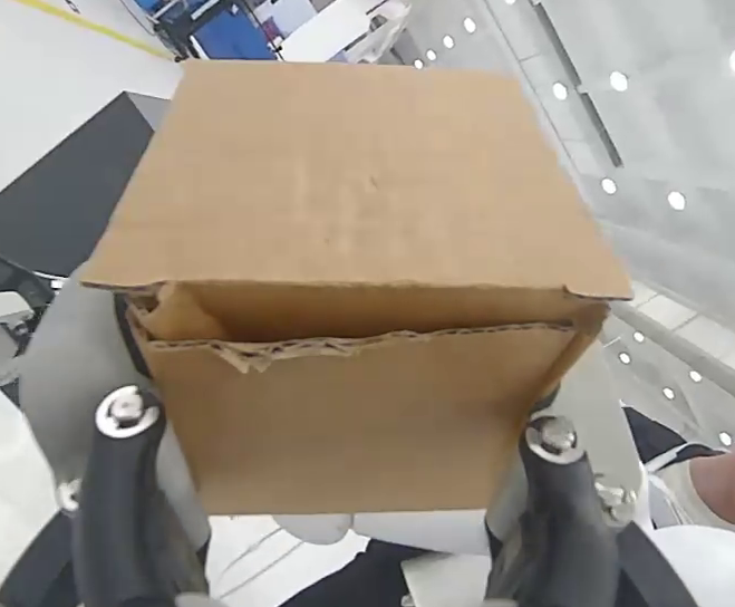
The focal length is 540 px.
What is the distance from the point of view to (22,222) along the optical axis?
3.676ft

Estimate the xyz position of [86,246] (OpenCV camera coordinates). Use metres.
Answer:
(-0.621, -0.127, 1.141)

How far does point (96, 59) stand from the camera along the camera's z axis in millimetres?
3742

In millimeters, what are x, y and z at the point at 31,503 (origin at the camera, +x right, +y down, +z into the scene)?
(-402, 240, 610)

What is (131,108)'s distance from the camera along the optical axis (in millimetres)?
1076

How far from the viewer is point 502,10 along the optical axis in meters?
8.973

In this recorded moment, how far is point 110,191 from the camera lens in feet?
3.646

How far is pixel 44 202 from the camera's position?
43.64 inches

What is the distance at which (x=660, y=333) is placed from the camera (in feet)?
26.796

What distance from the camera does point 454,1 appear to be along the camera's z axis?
9044mm

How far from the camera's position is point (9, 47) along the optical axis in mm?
2646

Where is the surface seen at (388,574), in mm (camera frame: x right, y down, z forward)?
(38, 486, 956)
